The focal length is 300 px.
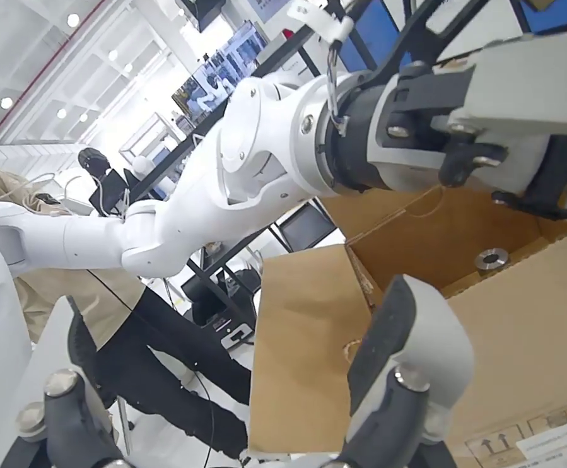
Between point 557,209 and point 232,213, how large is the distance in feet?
0.728

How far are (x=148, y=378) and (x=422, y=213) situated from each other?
1004mm

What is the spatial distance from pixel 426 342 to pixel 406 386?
0.040 feet

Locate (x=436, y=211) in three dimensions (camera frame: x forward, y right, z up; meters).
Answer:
(0.453, 0.205, 0.026)

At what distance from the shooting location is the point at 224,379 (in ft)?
3.989

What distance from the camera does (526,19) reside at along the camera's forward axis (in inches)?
93.47

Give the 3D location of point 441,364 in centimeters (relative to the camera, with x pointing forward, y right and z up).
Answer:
(7.8, 3.9, -3.3)

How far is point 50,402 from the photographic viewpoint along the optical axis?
0.065 m

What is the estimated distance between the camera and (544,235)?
1.471ft

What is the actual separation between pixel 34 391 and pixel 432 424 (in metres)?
0.108

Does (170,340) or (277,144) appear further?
(170,340)

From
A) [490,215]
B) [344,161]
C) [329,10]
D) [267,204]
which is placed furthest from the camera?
[329,10]

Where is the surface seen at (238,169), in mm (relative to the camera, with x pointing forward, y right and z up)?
(267, -42, 52)

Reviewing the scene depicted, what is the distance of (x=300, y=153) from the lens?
22.9 centimetres

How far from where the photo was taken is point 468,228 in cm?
46.0

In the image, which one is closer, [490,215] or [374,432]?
[374,432]

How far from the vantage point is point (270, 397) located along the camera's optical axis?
0.873ft

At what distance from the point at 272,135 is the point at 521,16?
3.106m

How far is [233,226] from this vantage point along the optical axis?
301mm

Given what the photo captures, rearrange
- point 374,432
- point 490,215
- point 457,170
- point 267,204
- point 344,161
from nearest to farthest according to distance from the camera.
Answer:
point 374,432 < point 457,170 < point 344,161 < point 267,204 < point 490,215

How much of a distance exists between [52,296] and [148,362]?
0.391m

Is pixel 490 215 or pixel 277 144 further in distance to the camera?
pixel 490 215

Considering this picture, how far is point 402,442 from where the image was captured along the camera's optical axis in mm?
68
